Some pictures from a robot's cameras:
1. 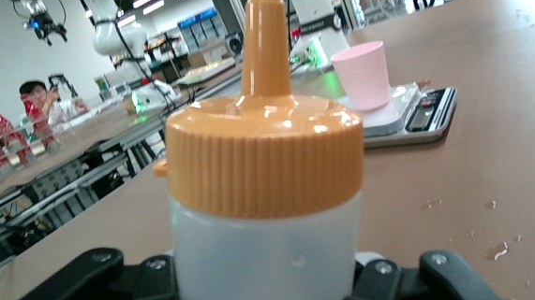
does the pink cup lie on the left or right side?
Right.
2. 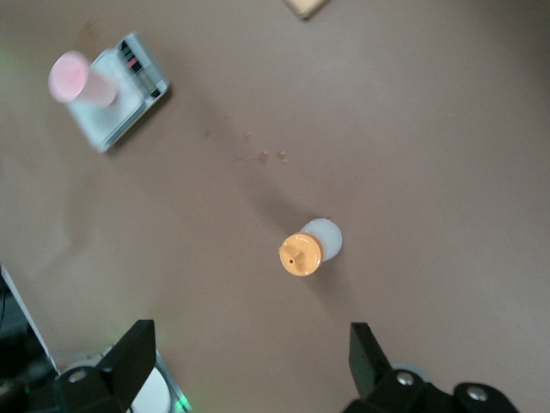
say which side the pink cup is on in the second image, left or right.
Left.
